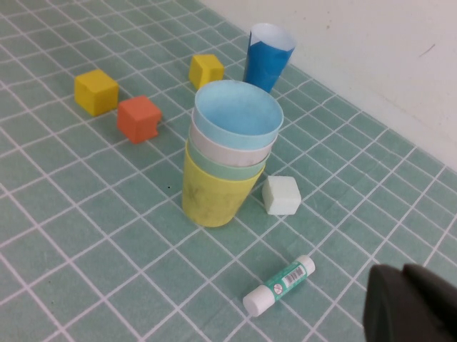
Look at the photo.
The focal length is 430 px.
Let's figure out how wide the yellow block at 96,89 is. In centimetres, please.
about 6.0 centimetres
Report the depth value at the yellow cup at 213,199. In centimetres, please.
about 44.1 centimetres
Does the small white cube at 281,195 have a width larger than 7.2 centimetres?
no
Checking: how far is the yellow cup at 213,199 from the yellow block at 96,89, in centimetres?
about 21.8 centimetres
